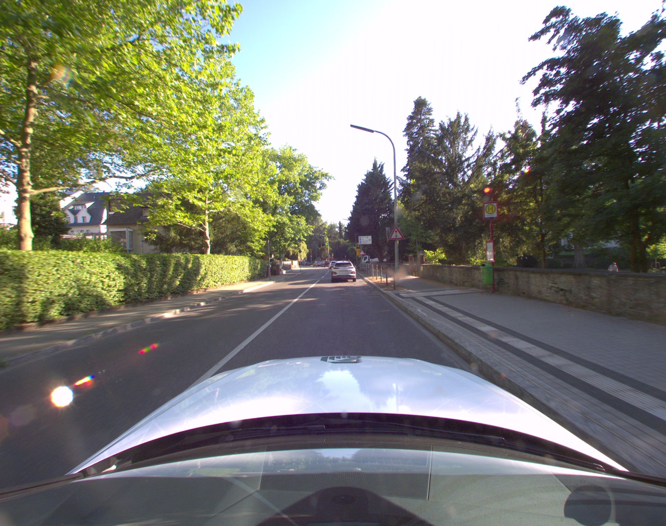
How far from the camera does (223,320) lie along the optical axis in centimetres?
664

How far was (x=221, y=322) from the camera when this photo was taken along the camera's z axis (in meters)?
6.53

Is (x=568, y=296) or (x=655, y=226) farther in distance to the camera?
(x=655, y=226)

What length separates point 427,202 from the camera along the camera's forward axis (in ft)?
49.3

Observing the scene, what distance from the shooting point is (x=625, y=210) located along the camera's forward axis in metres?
6.48

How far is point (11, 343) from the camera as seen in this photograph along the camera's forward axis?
16.5ft

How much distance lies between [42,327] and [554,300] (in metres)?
13.0

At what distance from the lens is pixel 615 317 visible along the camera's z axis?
4.77m

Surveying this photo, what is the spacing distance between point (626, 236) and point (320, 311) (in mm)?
9158

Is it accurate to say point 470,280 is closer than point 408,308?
No

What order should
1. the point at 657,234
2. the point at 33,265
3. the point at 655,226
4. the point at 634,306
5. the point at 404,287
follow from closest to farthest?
1. the point at 634,306
2. the point at 33,265
3. the point at 655,226
4. the point at 657,234
5. the point at 404,287

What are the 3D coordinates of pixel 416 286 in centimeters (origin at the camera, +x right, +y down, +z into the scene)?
(391, 124, 1237)

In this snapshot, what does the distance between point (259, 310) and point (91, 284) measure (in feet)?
16.5

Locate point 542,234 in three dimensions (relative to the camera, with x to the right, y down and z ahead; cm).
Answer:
(922, -122, 1123)

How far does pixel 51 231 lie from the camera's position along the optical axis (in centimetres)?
1941

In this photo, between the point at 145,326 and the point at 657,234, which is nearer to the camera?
the point at 145,326

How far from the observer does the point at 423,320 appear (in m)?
5.95

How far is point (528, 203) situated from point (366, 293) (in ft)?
28.3

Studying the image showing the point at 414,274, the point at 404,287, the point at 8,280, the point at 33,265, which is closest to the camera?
the point at 8,280

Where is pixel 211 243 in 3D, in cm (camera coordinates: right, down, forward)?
(-1101, -158, 2177)

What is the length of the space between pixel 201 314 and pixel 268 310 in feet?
6.91

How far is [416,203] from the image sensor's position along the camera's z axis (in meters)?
16.1

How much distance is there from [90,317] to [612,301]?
13072mm
